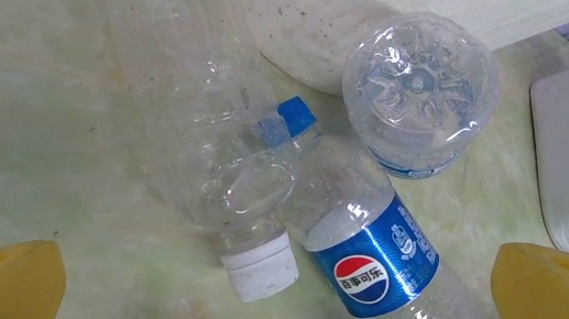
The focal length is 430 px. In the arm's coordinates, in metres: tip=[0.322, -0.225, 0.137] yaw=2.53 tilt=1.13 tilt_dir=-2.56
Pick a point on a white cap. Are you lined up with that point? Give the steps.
White cap: pixel (263, 271)
Going straight down, the gripper lands at: (103, 278)
Offset right in the image ≈ 0.052 m
Offset up in the image ≈ 0.004 m
Image right, in the arm's axes = (cos(yaw), sin(yaw)) = (cos(2.53), sin(2.53)) = (-0.819, 0.574)
Image up, in the arm's axes = (-sin(yaw), cos(yaw)) = (-0.574, -0.819)
Move = offset right × image right + offset up × image up = 0.052 × (-0.819, 0.574) + 0.004 × (-0.574, -0.819) = (-0.045, 0.027) m
Goal = tip + move = (0.322, -0.225) + (-0.045, 0.027) = (0.277, -0.198) m
Distance to move = √((-0.045)² + 0.027²) = 0.052 m
Lined up (within 0.02 m)? 0.052 ≥ 0.02, so no
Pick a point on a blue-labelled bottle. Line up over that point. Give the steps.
Blue-labelled bottle: pixel (343, 210)
Going straight down, the gripper lands at: (103, 278)
Offset right in the image ≈ 0.093 m
Offset up in the image ≈ 0.033 m
Image right, in the arm's axes = (cos(yaw), sin(yaw)) = (cos(2.53), sin(2.53)) = (-0.819, 0.574)
Image up, in the arm's axes = (-sin(yaw), cos(yaw)) = (-0.574, -0.819)
Move = offset right × image right + offset up × image up = 0.093 × (-0.819, 0.574) + 0.033 × (-0.574, -0.819) = (-0.095, 0.026) m
Goal = tip + move = (0.322, -0.225) + (-0.095, 0.026) = (0.227, -0.199) m
Distance to move = √((-0.095)² + 0.026²) = 0.098 m
Lined up to begin with (within 0.02 m)? 0.098 ≥ 0.02, so no
